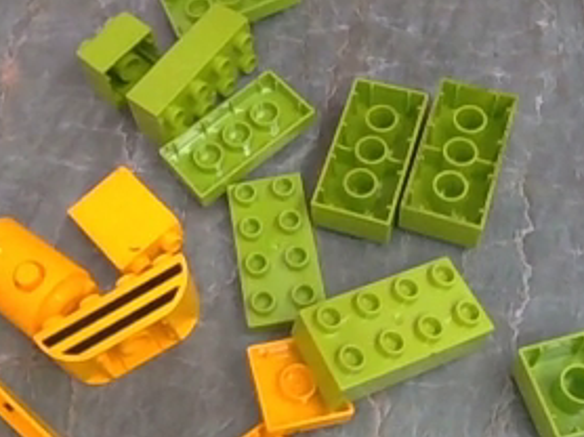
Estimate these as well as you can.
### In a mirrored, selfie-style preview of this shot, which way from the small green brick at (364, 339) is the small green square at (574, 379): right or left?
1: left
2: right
1

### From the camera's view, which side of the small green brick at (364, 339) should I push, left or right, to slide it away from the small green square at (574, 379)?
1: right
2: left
1

